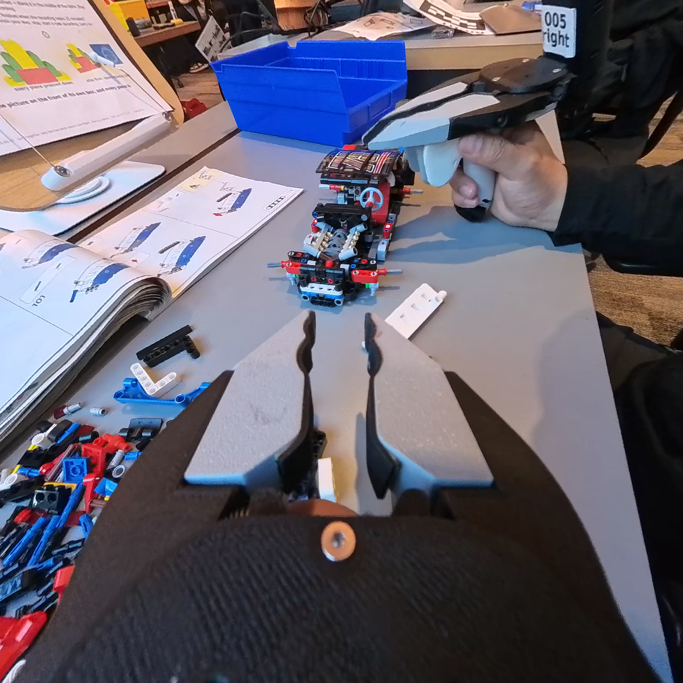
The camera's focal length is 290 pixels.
true distance pixel x=274, y=445 to pixel x=119, y=106 = 54.5 cm
pixel x=275, y=448 camera depth = 7.0 cm
camera-to-pixel x=119, y=106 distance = 38.6 cm
